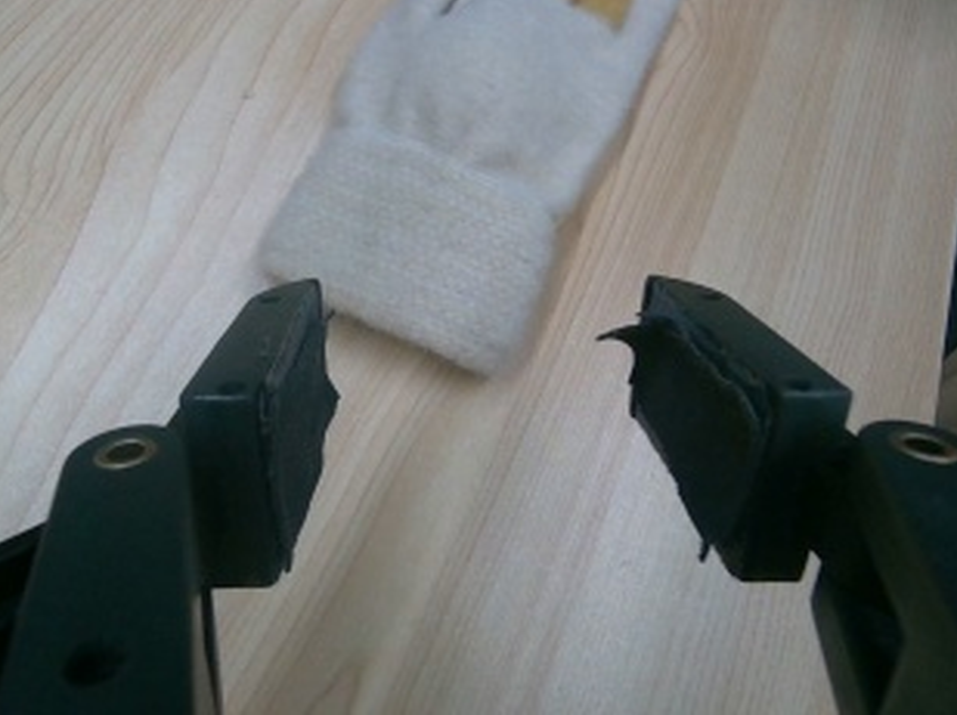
3D dist the ribbed cuff at (419, 239) to the glove at (503, 57):
7 centimeters.
est. length of the ribbed cuff at (419, 239):
7 centimeters.
the glove at (503, 57) depth estimate:
21 centimeters.
